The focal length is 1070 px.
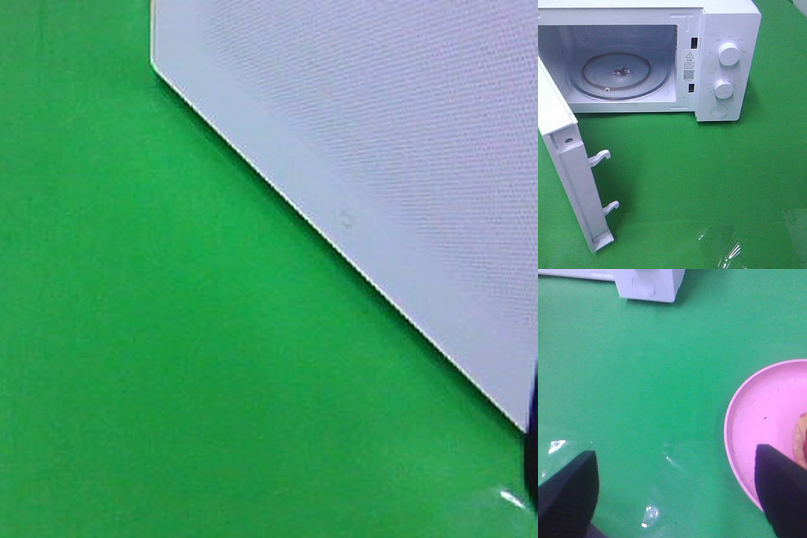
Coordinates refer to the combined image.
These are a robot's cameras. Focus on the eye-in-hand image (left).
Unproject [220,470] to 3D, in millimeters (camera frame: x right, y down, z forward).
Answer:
(-20, 80, 431)

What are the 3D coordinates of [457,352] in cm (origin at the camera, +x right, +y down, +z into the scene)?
(8.0, 3.6, 46.8)

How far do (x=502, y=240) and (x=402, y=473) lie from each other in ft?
0.334

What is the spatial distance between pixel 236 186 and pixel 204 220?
0.031m

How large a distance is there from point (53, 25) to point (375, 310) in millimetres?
286

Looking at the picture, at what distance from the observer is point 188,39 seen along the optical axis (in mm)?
553

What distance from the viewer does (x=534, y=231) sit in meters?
0.399

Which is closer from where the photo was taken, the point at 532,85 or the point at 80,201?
the point at 532,85

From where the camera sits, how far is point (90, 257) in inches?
19.84

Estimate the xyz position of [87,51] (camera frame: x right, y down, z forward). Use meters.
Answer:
(-0.107, -0.128, 0.625)

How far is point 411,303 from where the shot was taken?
481 millimetres

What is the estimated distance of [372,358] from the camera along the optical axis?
1.561ft

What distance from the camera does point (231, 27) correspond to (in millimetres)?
515

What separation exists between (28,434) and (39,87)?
237mm

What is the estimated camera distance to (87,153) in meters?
0.558

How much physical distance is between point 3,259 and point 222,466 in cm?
15.1

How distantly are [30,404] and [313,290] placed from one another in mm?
141

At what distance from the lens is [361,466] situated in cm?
43.8

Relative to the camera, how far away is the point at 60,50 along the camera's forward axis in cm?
62.5
